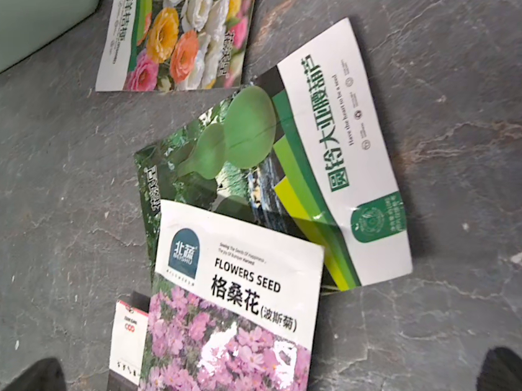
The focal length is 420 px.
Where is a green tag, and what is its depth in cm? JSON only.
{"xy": [380, 218], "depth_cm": 18.0}
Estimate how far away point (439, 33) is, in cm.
17.9
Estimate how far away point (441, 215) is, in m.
0.166
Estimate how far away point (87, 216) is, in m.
0.339
